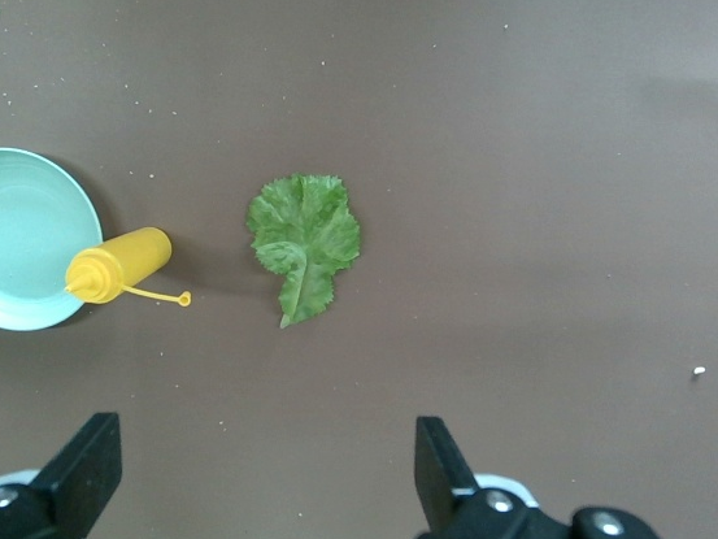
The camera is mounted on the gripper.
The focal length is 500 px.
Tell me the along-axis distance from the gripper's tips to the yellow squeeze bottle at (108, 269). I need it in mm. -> 249 mm
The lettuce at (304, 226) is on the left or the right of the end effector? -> Right
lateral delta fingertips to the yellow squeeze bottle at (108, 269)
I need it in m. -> Left 0.148 m
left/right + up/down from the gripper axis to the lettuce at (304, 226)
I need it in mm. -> Right 13 mm and up 36 mm
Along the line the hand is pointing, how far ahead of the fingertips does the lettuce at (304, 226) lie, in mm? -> 379 mm
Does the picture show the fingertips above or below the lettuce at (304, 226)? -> Below
